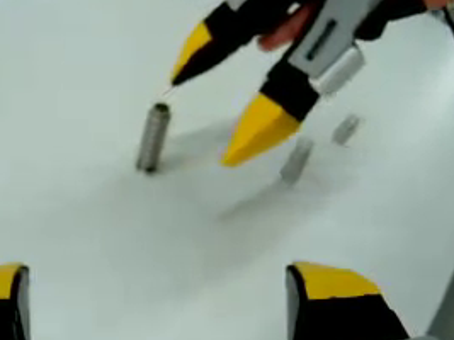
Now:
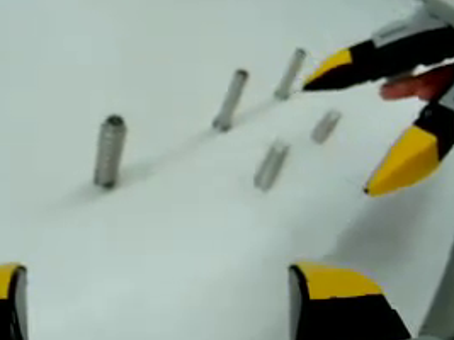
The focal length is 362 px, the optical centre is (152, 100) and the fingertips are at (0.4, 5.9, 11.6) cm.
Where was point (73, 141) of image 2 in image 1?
[107, 133]
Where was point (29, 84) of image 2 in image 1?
[71, 77]
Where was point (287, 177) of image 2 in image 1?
[310, 173]
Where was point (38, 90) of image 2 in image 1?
[79, 84]
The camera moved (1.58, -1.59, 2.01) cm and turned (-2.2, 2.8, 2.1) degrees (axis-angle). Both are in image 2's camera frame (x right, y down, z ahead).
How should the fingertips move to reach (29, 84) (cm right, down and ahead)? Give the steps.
Same point in image 1: (71, 77)
Lens distortion: too large to triangulate
Estimated depth ≈ 30.8 cm
Right of the camera ≈ -10.9 cm
Down from the camera ≈ -1.4 cm
Offset = (right, down, depth) - fingertips = (-10.9, -1.4, 30.8) - (0.4, 5.9, 11.6) = (-11.3, -7.3, 19.2) cm
Is that point where the fingertips would close? no
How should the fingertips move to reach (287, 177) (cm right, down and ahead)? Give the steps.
Same point in image 1: (310, 173)
Lens distortion: large, but it has little effect on this depth
Without the rotation = (310, 173) rotated by (2.2, -2.8, -2.1) degrees = (291, 152)
Shift in y = 152 - 177 = -25 px
Pixels from centre = 152 - 100 = 52 px
Depth = (focal length × move down - pixels from centre × move ahead) / shift = (362 × (-1.59) - 52 × 2.01) / (-25) = (-575.58 - 104.52) / (-25) = -680.1 / (-25) = 27.2 cm
Right of the camera ≈ 10.8 cm
Down from the camera ≈ 6.2 cm
Offset = (right, down, depth) - fingertips = (10.8, 6.2, 27.2) - (0.4, 5.9, 11.6) = (10.4, 0.3, 15.6) cm
Is that point where the fingertips would close? no
